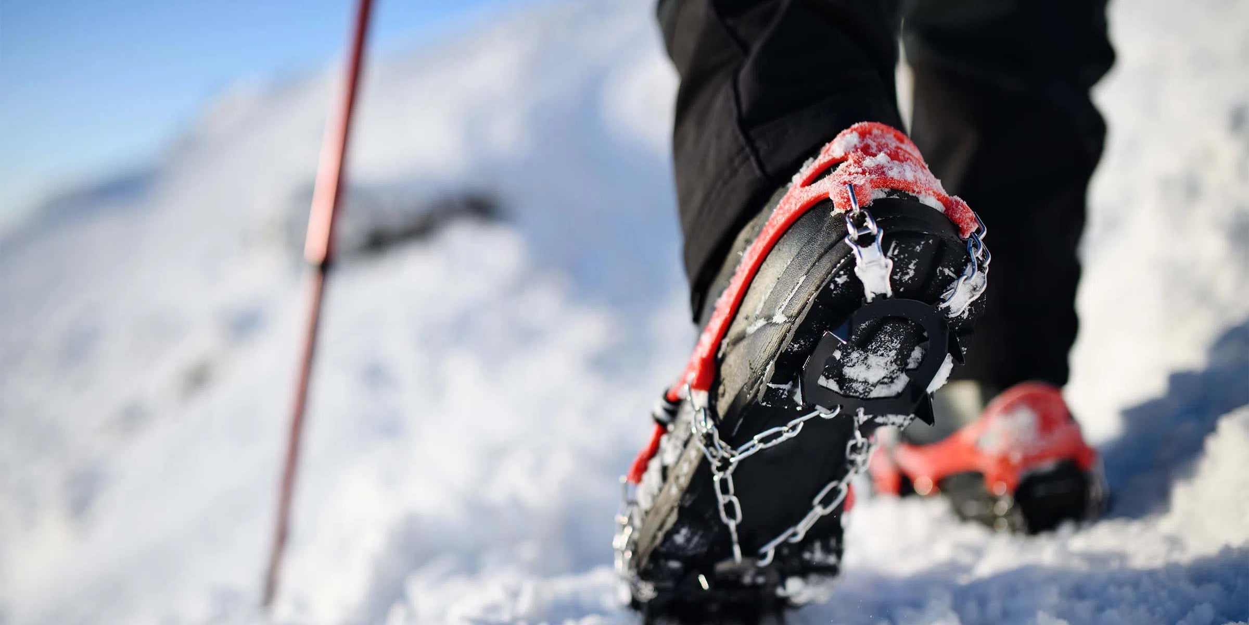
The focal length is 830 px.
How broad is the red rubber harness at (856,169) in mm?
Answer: 87
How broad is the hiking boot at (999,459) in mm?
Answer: 97
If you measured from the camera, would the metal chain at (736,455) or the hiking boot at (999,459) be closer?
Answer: metal chain
